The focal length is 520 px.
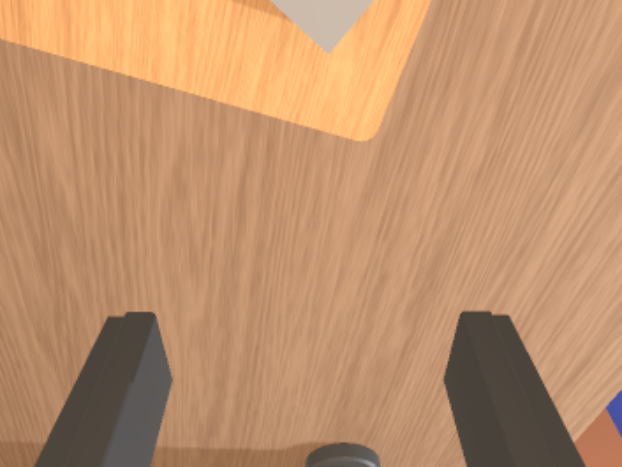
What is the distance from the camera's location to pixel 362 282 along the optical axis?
433 millimetres

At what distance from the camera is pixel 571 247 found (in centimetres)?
41.5

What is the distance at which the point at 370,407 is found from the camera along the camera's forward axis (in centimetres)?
53.0

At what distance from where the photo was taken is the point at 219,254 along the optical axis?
16.32 inches

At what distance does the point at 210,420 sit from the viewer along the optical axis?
1.771 ft

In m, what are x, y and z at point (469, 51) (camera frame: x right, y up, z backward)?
(0.095, 0.107, -0.332)

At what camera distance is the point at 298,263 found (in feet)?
1.380

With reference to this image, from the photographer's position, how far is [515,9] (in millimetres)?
319

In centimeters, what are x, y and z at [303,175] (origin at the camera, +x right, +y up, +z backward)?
(-0.6, 3.9, -37.6)

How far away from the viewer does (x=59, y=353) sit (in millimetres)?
477

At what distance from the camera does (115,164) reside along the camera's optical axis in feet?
1.211
